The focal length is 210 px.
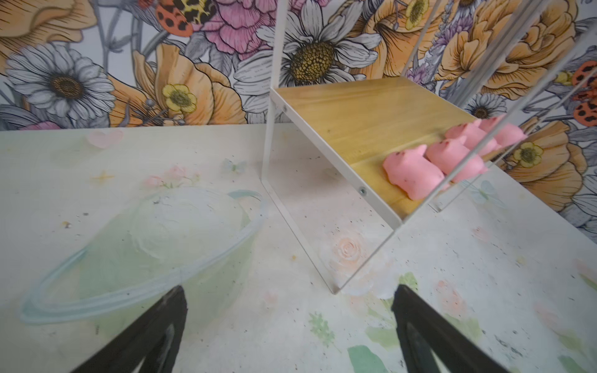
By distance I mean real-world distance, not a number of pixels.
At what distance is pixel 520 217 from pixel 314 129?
545 mm

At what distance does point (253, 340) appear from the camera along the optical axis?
22.3cm

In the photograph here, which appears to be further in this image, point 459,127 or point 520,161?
point 520,161

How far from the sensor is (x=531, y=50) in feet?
1.816

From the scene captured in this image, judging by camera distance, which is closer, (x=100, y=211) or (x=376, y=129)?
(x=376, y=129)

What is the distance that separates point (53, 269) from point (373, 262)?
393 mm

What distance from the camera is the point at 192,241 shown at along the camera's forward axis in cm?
28.0

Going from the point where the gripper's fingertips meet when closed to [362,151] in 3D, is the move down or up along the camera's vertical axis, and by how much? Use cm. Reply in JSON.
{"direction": "up", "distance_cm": 7.7}

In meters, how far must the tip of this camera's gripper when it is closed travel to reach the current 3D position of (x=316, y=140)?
0.148

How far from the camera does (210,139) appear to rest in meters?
0.421

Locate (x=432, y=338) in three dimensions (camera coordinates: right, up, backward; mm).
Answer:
(49, -52, -73)

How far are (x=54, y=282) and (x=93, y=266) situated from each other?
0.105 ft

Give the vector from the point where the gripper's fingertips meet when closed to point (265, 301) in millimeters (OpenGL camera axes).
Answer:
(-31, -85, -156)

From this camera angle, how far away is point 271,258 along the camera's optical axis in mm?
286

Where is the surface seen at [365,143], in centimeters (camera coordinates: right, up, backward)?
(7.7, 3.5, -21.6)

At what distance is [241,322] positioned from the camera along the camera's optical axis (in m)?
0.231

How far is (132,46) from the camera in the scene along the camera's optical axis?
0.344 m

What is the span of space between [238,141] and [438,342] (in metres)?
0.416

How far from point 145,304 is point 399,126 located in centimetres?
34.4

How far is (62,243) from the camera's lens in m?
0.247

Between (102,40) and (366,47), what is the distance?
500 mm

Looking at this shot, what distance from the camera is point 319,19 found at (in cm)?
41.0

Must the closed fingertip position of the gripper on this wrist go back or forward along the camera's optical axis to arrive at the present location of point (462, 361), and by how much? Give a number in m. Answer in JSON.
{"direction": "back", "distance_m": 0.033}

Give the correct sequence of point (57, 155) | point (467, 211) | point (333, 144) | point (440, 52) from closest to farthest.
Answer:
point (333, 144) < point (57, 155) < point (467, 211) < point (440, 52)

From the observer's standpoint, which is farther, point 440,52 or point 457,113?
point 440,52

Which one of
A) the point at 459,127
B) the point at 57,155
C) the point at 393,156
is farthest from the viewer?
the point at 57,155

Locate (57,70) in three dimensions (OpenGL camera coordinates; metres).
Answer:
(-0.372, 0.162, -0.332)
